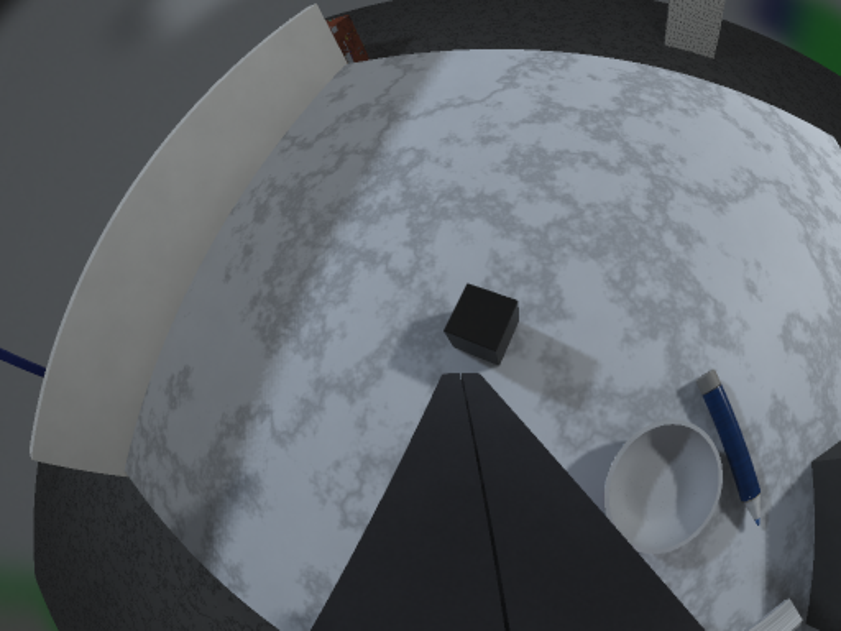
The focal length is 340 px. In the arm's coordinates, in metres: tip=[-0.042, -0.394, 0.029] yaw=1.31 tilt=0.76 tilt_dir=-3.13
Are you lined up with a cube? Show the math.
Cube: pixel (483, 324)
Spot straight below the gripper: (491, 416)
Gap right in the picture ~ 0.002 m
Gap up in the picture ~ 0.052 m
Picture right, in the arm's axes = (cos(yaw), sin(yaw)) = (cos(1.31), sin(1.31)) = (0.258, 0.966)
Picture up, in the arm's axes = (-sin(yaw), cos(yaw)) = (-0.966, 0.258)
Move = gap right * picture right + gap up * picture up = 0.002 * (0.258, 0.966) + 0.052 * (-0.966, 0.258) = (-0.050, 0.015) m
Goal = tip + move = (-0.042, -0.394) + (-0.050, 0.015) = (-0.092, -0.379) m
Distance to move = sqrt((-0.050)**2 + 0.015**2) = 0.052 m
Lined up (within 0.02 m)? 0.052 >= 0.02, so no
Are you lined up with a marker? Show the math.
Marker: pixel (731, 441)
Spot straight below the gripper: (491, 416)
Gap right in the picture ~ 0.164 m
Gap up in the picture ~ -0.042 m
Picture right, in the arm's axes = (cos(yaw), sin(yaw)) = (cos(1.31), sin(1.31)) = (0.258, 0.966)
Picture up, in the arm's axes = (-sin(yaw), cos(yaw)) = (-0.966, 0.258)
Move = gap right * picture right + gap up * picture up = 0.164 * (0.258, 0.966) + (-0.042) * (-0.966, 0.258) = (0.083, 0.148) m
Goal = tip + move = (-0.042, -0.394) + (0.083, 0.148) = (0.041, -0.246) m
Distance to move = sqrt(0.083**2 + 0.148**2) = 0.170 m
Lined up (within 0.02 m)? 0.170 >= 0.02, so no
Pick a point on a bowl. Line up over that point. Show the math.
Bowl: pixel (664, 485)
Spot straight below the gripper: (491, 416)
Gap right in the picture ~ 0.113 m
Gap up in the picture ~ -0.060 m
Picture right, in the arm's axes = (cos(yaw), sin(yaw)) = (cos(1.31), sin(1.31)) = (0.258, 0.966)
Picture up, in the arm's axes = (-sin(yaw), cos(yaw)) = (-0.966, 0.258)
Move = gap right * picture right + gap up * picture up = 0.113 * (0.258, 0.966) + (-0.060) * (-0.966, 0.258) = (0.087, 0.094) m
Goal = tip + move = (-0.042, -0.394) + (0.087, 0.094) = (0.045, -0.300) m
Distance to move = sqrt(0.087**2 + 0.094**2) = 0.128 m
Lined up before moving (within 0.02 m)? 0.128 >= 0.02, so no
